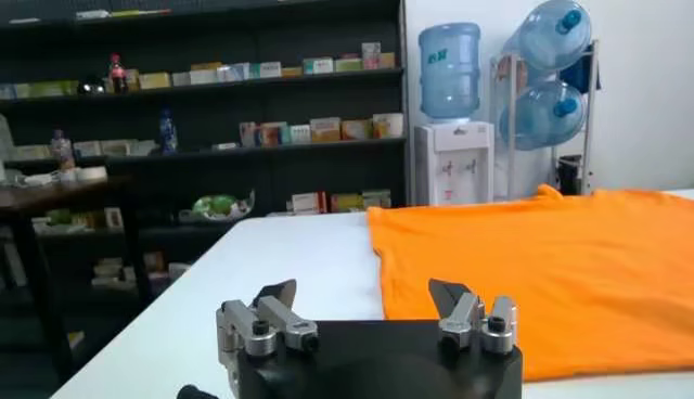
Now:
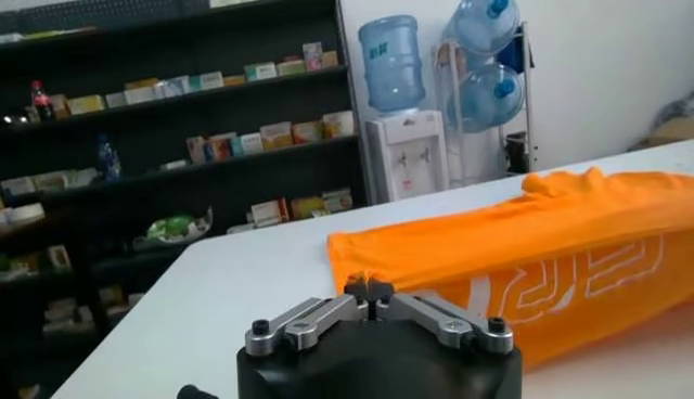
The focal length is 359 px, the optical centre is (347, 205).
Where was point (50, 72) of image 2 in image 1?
[128, 48]
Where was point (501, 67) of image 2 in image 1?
[564, 85]
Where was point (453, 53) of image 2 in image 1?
[515, 66]
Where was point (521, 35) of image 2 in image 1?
[590, 54]
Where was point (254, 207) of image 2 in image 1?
[294, 197]
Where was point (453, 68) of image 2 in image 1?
[512, 82]
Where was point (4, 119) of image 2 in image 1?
[84, 87]
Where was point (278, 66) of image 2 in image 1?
[335, 62]
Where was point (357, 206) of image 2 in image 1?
[395, 207]
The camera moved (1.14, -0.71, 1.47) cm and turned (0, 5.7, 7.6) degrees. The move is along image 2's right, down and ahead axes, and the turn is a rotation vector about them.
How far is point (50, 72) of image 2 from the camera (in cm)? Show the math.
Same point in image 1: (128, 48)
Lens distortion: small
With the camera's turn undone = (128, 48) rotated by (0, -5.7, -7.6) degrees = (55, 72)
Shift in x = 55 - 50 = 5 px, too small to triangulate
Depth by eye ≈ 168.4 cm
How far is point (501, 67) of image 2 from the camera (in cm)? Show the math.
Same point in image 1: (564, 85)
Lens distortion: small
With the camera's turn undone = (564, 85) rotated by (0, -5.7, -7.6) degrees = (501, 67)
Shift in x = 501 - 501 = 0 px, too small to triangulate
Depth by eye ≈ 161.7 cm
